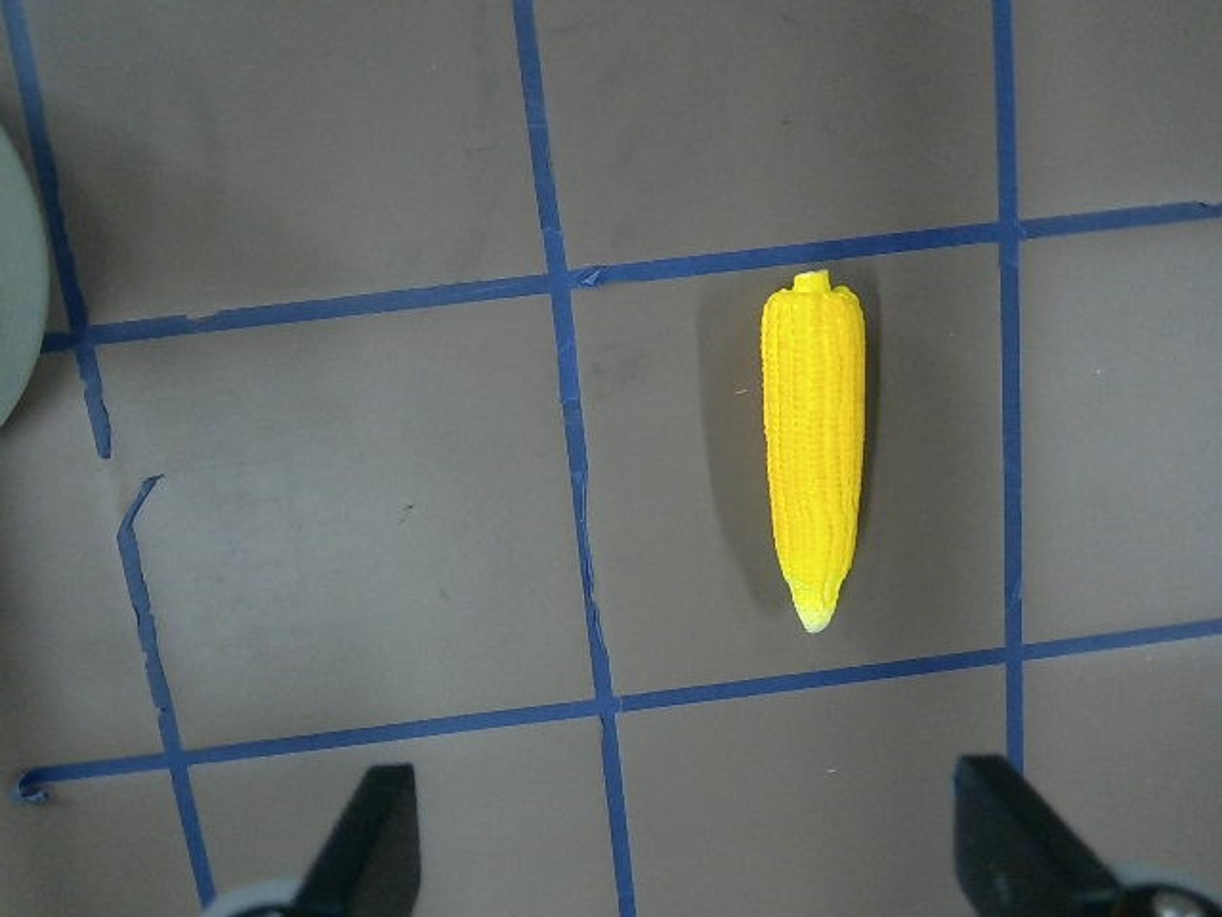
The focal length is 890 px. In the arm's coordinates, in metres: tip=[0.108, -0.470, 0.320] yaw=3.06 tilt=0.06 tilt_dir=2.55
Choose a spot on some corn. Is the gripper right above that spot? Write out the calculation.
Corn: pixel (812, 329)
Going straight down, the gripper lands at: (610, 489)
Gap right in the picture: about 0.097 m
Gap up in the picture: about 0.082 m
Picture right, in the arm's axes = (cos(yaw), sin(yaw)) = (cos(3.06), sin(3.06)) = (-0.997, 0.082)
Picture up, in the arm's axes = (-sin(yaw), cos(yaw)) = (-0.082, -0.997)
Move = gap right * picture right + gap up * picture up = 0.097 * (-0.997, 0.082) + 0.082 * (-0.082, -0.997) = (-0.103, -0.074) m
New position = tip + move = (0.108, -0.470) + (-0.103, -0.074) = (0.005, -0.544) m
Distance to move = sqrt((-0.103)^2 + (-0.074)^2) = 0.127 m
Lined up (within 0.02 m)? 0.127 >= 0.02, so no
